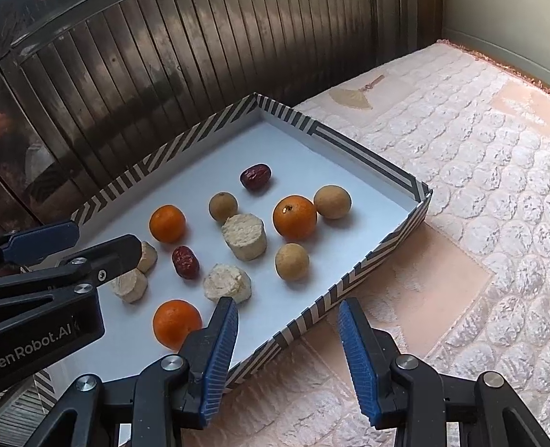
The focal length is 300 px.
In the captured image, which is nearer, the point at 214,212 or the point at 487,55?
the point at 214,212

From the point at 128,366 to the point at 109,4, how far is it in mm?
365

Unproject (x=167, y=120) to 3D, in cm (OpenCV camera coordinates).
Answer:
(-14.9, -14.2, 37.3)

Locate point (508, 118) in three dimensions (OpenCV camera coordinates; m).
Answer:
(0.301, -0.138, 0.278)

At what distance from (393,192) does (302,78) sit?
1.149 feet

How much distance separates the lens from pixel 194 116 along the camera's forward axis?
0.40 meters

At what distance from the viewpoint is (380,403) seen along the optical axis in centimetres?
6.3

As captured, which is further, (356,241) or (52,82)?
(52,82)

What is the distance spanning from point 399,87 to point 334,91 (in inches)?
3.61

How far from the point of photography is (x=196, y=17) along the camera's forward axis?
309mm

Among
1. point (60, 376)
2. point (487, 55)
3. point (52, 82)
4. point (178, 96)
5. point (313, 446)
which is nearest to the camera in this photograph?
point (313, 446)

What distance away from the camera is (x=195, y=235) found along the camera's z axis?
25.0 centimetres

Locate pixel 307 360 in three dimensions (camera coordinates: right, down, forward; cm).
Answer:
(2.0, 8.7, 17.4)

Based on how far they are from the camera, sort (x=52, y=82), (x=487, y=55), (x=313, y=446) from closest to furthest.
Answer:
1. (x=313, y=446)
2. (x=52, y=82)
3. (x=487, y=55)

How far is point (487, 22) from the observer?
44.2cm

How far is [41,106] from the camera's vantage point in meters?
0.24

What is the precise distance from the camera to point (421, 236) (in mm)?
210

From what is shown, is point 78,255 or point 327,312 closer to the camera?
point 78,255

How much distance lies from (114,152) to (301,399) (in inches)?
14.15

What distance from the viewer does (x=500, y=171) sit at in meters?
0.23

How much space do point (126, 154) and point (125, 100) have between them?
3.00 inches

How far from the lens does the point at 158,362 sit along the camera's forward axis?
0.07 meters

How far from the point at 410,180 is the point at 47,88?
0.38m
